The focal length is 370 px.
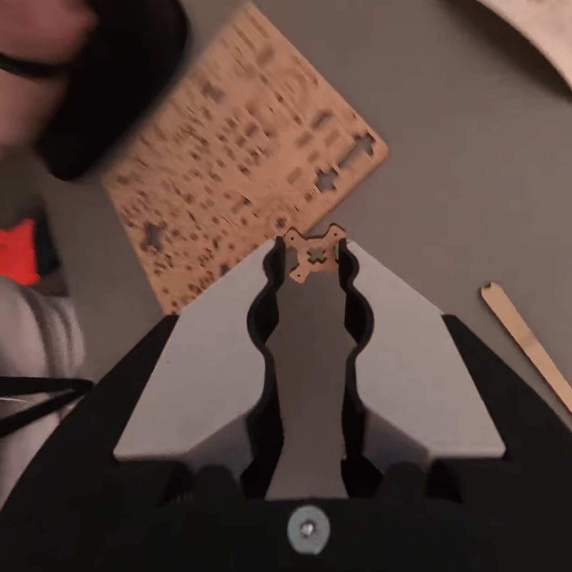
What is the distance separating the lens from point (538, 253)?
0.15 meters

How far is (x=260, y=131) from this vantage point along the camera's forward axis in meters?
0.24

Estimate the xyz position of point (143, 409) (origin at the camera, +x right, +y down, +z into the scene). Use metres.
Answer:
(-0.027, 0.023, 0.074)

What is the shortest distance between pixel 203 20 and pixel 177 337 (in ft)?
0.95

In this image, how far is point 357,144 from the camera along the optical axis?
0.20 meters

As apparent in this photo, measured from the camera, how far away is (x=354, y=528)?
0.05m

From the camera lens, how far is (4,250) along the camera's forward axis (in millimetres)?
1666

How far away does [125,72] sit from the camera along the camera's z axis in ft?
0.94

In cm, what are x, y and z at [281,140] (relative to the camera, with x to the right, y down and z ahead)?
(-0.2, -9.2, 22.9)

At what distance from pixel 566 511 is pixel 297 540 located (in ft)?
0.13

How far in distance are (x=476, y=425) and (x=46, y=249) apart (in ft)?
2.08

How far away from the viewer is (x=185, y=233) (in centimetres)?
26.4

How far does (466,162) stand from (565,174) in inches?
1.65

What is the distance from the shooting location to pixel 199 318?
0.10 metres

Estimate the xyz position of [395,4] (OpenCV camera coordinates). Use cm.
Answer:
(6.3, -16.2, 20.1)

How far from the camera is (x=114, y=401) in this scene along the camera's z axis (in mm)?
76
